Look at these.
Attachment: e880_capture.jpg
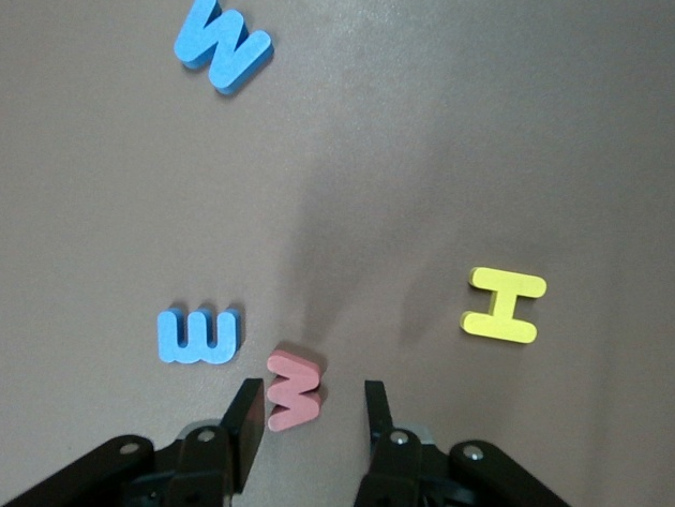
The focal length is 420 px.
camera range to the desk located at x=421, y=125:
7 inches.
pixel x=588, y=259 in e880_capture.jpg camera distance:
7 inches.
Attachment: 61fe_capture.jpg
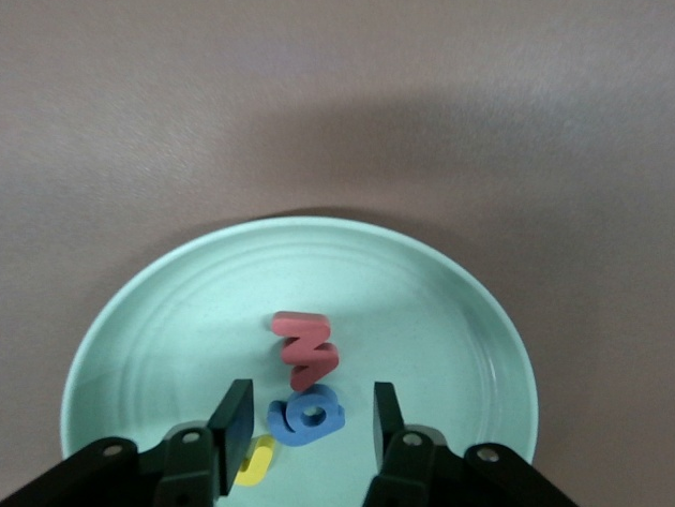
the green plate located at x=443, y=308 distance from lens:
7 inches.
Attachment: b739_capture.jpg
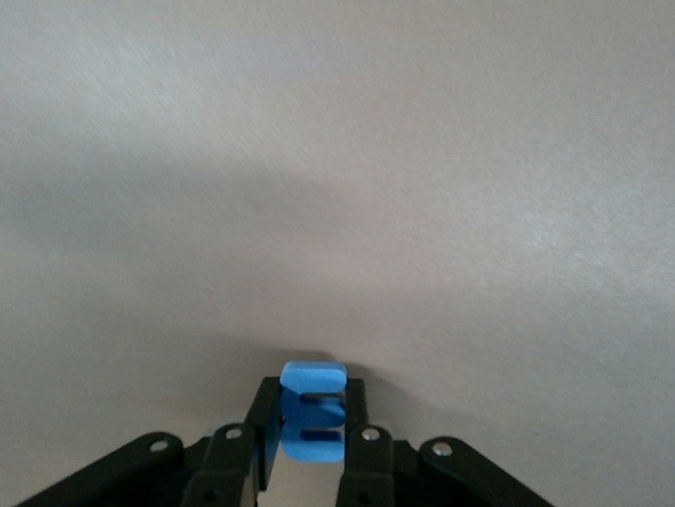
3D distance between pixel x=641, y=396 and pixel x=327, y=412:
5 inches.
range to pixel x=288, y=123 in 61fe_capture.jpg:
7 inches.
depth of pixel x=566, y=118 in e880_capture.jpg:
7 inches.
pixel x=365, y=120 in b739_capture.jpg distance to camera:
6 inches.
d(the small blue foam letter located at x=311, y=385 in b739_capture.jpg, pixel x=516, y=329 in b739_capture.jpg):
3 inches.
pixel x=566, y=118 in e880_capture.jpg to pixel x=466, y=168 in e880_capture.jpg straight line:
2 inches.
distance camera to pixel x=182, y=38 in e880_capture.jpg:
7 inches.
